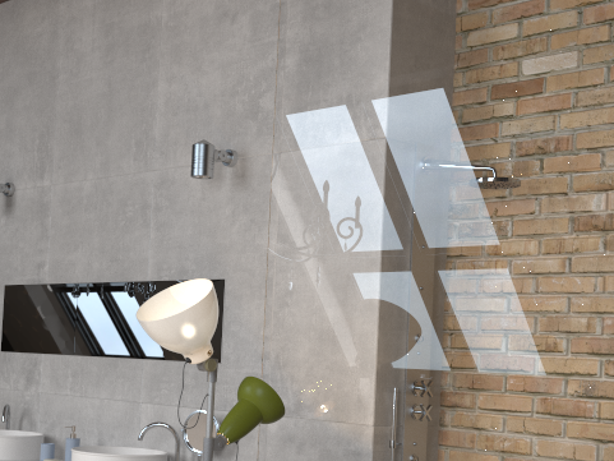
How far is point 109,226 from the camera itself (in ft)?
18.7

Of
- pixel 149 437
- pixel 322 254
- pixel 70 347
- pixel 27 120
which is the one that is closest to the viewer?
pixel 322 254

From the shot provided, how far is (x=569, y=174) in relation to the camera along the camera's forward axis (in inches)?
127

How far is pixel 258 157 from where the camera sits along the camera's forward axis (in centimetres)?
502

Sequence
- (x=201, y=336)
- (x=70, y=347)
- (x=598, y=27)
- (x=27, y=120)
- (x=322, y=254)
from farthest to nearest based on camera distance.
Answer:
(x=27, y=120) → (x=70, y=347) → (x=322, y=254) → (x=201, y=336) → (x=598, y=27)

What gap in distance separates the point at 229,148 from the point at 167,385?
3.74 feet

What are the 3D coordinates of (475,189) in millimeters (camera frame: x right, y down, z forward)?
(498, -119, 3442)

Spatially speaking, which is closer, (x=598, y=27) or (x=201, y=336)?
(x=598, y=27)

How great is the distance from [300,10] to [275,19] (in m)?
1.03

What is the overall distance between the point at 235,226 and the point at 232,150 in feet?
1.16

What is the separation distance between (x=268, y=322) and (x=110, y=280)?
1.89 m

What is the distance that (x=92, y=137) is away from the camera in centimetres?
589

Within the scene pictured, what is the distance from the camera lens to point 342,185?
12.5 ft

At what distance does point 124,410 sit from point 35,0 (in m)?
2.47

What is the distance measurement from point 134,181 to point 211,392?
222cm

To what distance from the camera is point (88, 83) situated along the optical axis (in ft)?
19.6

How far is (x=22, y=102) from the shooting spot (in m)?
6.40

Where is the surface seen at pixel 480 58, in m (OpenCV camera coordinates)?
(0.51, -0.51, 3.49)

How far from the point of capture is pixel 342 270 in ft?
12.3

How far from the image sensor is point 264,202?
16.3 ft

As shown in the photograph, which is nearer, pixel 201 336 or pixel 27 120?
pixel 201 336

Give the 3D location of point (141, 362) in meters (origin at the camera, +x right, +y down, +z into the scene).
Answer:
(-0.80, 0.64, 5.41)

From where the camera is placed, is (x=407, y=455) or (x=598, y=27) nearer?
(x=598, y=27)
